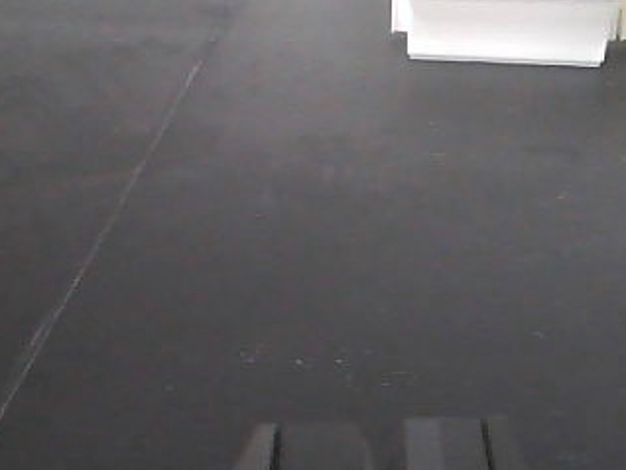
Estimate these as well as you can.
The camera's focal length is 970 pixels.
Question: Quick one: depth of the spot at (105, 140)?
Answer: around 54.5 cm

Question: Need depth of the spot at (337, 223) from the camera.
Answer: around 46.5 cm

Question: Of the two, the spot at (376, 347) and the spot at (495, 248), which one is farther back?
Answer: the spot at (495, 248)

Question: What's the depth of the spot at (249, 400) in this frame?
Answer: around 35.9 cm

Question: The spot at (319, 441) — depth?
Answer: around 10.7 cm

